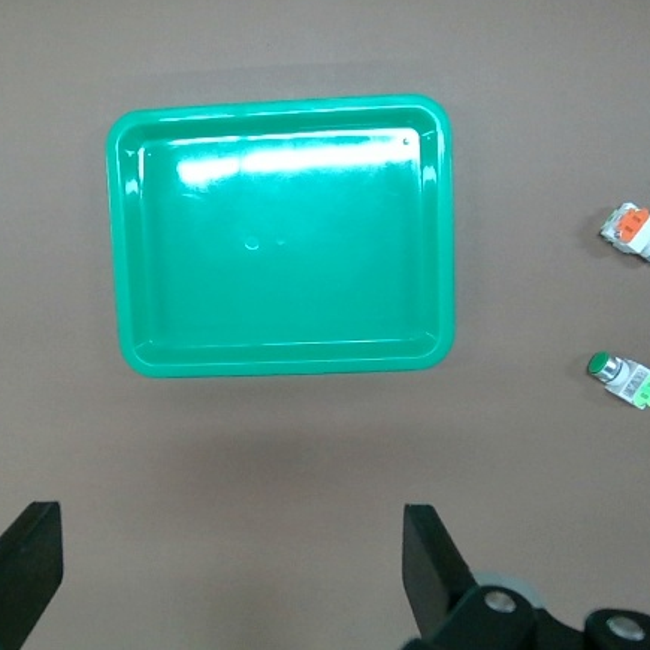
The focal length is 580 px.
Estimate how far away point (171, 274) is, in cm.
60.2
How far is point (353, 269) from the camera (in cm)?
59.0
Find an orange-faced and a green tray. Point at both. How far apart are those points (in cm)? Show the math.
Orange-faced: at (640, 230), depth ≈ 54.5 cm
Green tray: at (283, 245), depth ≈ 59.2 cm
Offset in the image plane ≈ 33.8 cm
Depth offset = 59.2 - 54.5 = 4.7 cm
Total distance = sqrt(offset in the image plane^2 + depth offset^2) = sqrt(33.8^2 + 4.7^2) = 34.1 cm
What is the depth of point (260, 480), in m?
0.618
